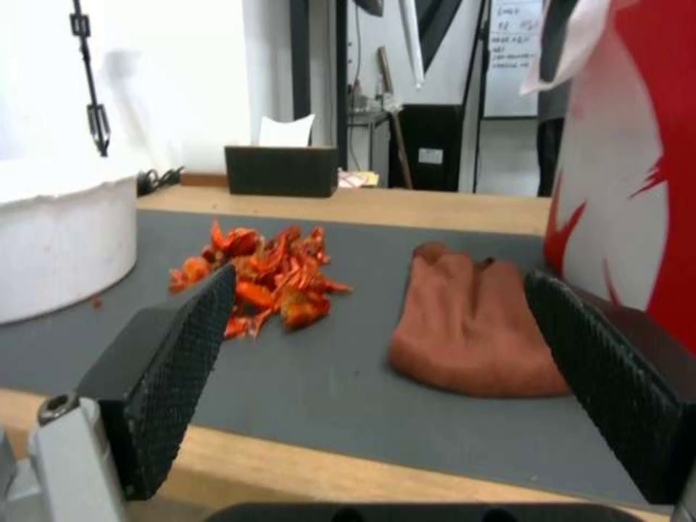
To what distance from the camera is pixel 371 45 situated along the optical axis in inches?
105.91

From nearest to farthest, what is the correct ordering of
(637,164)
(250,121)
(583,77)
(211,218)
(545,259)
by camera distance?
1. (637,164)
2. (583,77)
3. (545,259)
4. (211,218)
5. (250,121)

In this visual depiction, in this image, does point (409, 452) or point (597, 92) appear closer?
point (409, 452)

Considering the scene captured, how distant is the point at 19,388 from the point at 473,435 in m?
0.332

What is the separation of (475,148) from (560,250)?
2.271 metres

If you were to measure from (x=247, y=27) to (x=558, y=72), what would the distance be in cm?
76.1

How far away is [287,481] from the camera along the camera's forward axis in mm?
203

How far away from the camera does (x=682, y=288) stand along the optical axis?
22.9 cm

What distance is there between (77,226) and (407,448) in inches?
13.84

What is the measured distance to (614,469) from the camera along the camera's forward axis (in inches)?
8.20

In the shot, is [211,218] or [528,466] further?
[211,218]

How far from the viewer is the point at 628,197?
0.886 feet

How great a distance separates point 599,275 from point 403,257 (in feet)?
0.743

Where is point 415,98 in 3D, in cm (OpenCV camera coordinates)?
(52.0, -95.4, 274.3)

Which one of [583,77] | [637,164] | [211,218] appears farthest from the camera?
[211,218]

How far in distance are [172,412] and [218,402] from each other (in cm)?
18.3

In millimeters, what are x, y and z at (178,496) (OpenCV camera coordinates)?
(-103, 107, 213)

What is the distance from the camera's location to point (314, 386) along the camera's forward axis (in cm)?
26.9

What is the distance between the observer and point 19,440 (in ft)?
0.771

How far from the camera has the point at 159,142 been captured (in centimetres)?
91.7

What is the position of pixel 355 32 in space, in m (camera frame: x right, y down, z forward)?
(0.055, -1.279, 2.607)

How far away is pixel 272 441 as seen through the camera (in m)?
0.227
